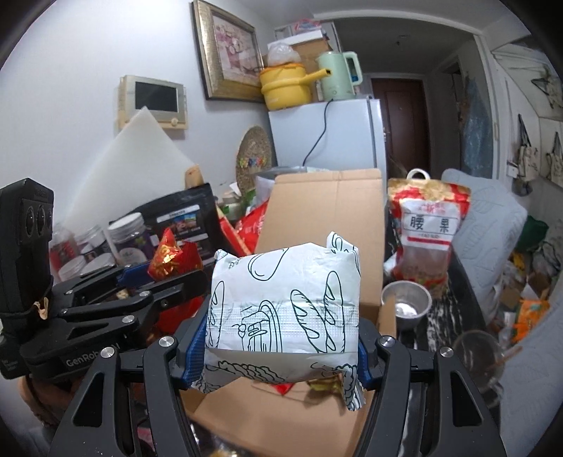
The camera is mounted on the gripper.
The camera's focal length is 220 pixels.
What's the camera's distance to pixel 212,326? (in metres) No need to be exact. 0.08 m
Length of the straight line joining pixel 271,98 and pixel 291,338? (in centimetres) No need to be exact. 101 cm
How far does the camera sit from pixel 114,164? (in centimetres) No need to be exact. 36 cm
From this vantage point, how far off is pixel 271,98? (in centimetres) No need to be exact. 82 cm
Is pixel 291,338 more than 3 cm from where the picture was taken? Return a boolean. true
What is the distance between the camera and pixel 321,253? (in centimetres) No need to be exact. 9 cm
